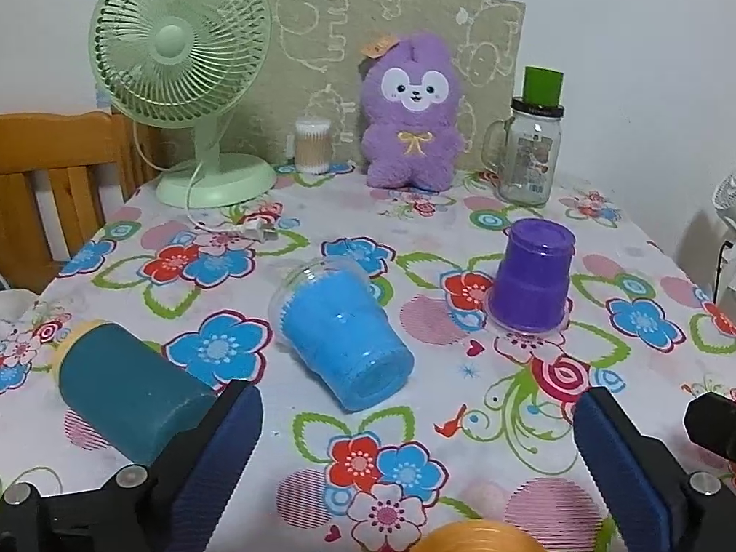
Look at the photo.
**Question:** From the camera's viewpoint, on which side of the blue cup seen at (341, 338) is the teal cup seen at (130, 389) located: left or right?
**Answer:** left

**Question:** If this photo were turned upside down, would the purple cup seen at (532, 277) show up to the right or left of the teal cup seen at (130, 389)?
**Answer:** left

**Question:** In 'the teal cup seen at (130, 389) is ___ the camera than the purple cup seen at (532, 277)', which phrase, closer to or farther from, would make the sentence right?
**Answer:** closer to

**Question:** If the robot must leave behind whichever item appears nearer the bottom of the photo, which of the purple cup seen at (532, 277) or the teal cup seen at (130, 389) does it take?
**Answer:** the purple cup

**Question:** Which sideways nudge to the blue cup seen at (341, 338) is the risky one with the purple cup seen at (532, 277) nearby, right or left from the camera's view?
**Answer:** right

**Question:** Scanning the photo bottom row first and moving up, which gets encountered earlier, the purple cup seen at (532, 277) or the teal cup seen at (130, 389)?
**Answer:** the teal cup

